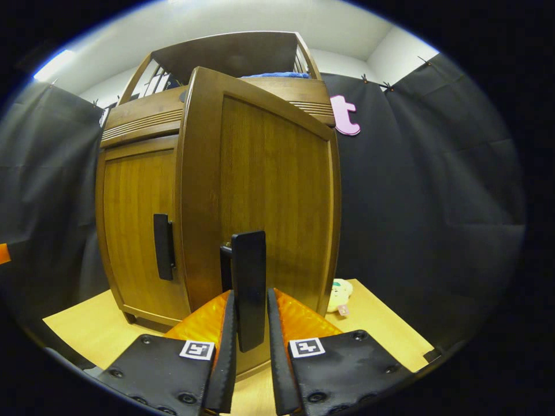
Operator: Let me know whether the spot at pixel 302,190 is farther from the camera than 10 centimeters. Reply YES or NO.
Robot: YES
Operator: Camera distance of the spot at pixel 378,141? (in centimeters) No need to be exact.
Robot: 96 centimeters
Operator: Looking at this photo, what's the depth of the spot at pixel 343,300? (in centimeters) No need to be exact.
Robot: 63 centimeters
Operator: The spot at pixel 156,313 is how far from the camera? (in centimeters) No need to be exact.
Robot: 33 centimeters
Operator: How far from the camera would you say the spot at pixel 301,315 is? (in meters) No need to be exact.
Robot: 0.10 meters
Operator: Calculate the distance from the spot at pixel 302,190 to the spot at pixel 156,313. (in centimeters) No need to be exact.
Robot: 49 centimeters
